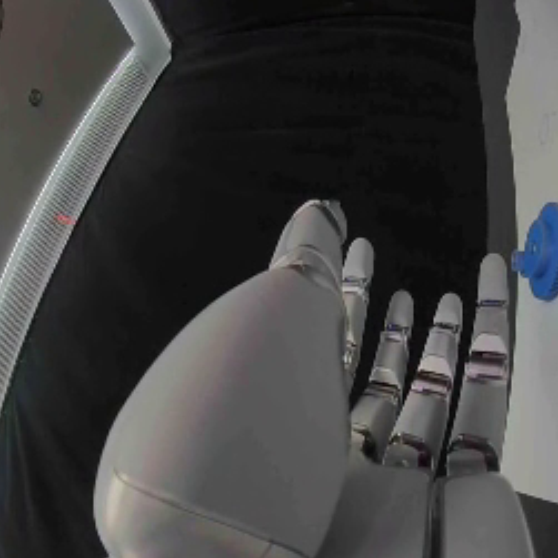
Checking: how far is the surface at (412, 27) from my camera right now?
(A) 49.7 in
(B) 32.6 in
(B)

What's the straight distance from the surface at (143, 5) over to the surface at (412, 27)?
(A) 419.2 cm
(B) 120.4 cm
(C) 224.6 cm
(B)

